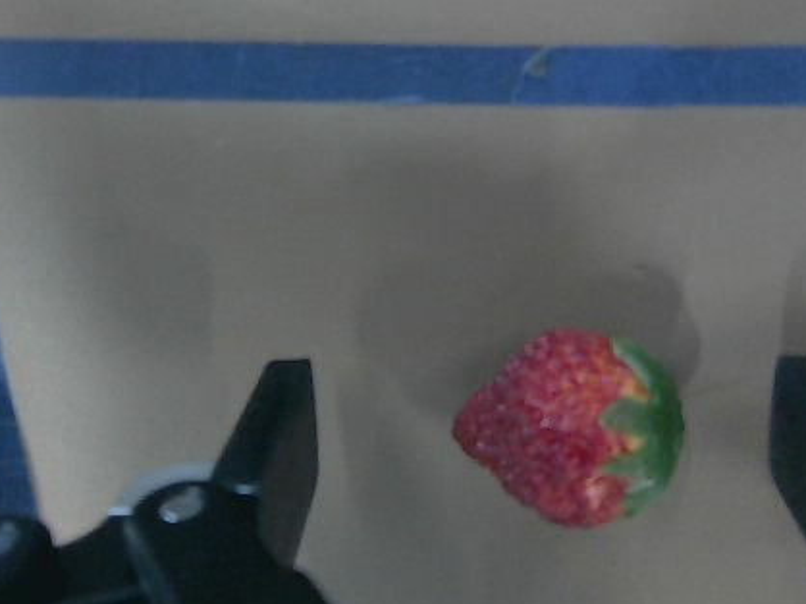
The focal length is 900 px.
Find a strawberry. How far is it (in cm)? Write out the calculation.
Pixel: (575, 425)
Edge pixels: (512, 359), (651, 498)
Apparent span = √((651 − 512)² + (498 − 359)²) = 197 px
True span ≈ 3.0 cm
Depth = focal length × true span / apparent span = 900 × 3.0 / 197 = 13.7 cm
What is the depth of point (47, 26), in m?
0.14
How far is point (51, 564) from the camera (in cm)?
9.9
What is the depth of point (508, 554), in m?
0.18
